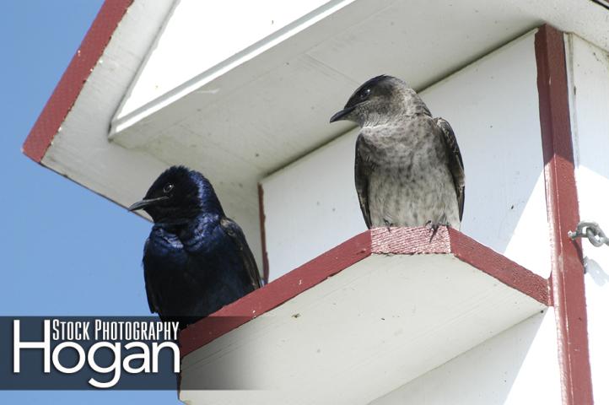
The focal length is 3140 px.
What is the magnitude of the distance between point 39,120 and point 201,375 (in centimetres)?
222

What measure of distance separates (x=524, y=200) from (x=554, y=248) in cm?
36

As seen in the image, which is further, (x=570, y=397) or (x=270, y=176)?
(x=270, y=176)

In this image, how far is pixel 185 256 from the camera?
399 inches

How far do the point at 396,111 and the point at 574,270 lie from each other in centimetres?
141

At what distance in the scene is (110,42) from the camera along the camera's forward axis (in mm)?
10367

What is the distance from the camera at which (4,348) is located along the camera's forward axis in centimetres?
976

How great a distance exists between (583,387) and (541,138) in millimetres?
1131

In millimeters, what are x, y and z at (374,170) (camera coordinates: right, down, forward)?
(217, -100, 9680)

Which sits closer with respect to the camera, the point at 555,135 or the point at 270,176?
the point at 555,135

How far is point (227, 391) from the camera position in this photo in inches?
344

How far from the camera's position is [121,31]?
10.4 meters

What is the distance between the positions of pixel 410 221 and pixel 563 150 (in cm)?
78

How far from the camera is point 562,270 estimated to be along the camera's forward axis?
338 inches

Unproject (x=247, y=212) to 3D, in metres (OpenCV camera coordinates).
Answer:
(-0.21, 0.04, 11.42)

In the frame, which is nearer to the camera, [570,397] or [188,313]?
[570,397]

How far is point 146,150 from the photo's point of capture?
1084cm

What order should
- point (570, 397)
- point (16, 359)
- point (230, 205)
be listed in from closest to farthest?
point (570, 397)
point (16, 359)
point (230, 205)

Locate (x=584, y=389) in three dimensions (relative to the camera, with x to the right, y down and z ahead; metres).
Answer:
(0.73, 0.48, 8.15)

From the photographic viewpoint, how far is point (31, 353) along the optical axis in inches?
377

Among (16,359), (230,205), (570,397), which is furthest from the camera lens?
(230,205)

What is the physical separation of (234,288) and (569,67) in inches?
56.3

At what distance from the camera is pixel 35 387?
30.1ft
